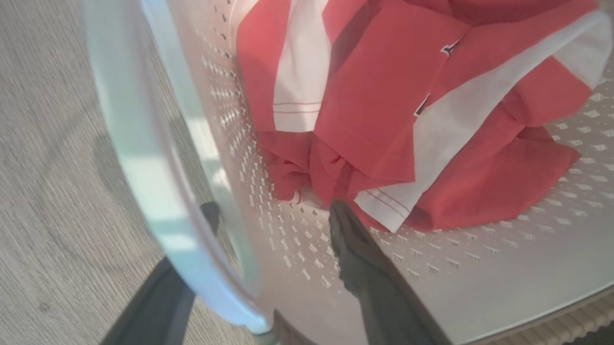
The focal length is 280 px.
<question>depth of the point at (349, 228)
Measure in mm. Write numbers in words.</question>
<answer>Eighty-eight millimetres.</answer>
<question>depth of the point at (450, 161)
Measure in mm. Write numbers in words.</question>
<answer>One hundred seventy-eight millimetres.</answer>
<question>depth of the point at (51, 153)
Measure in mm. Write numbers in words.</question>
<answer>Two hundred two millimetres.</answer>
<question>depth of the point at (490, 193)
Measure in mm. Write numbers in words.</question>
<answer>One hundred eighty-four millimetres.</answer>
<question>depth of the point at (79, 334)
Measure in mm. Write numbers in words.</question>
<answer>Two hundred forty-two millimetres.</answer>
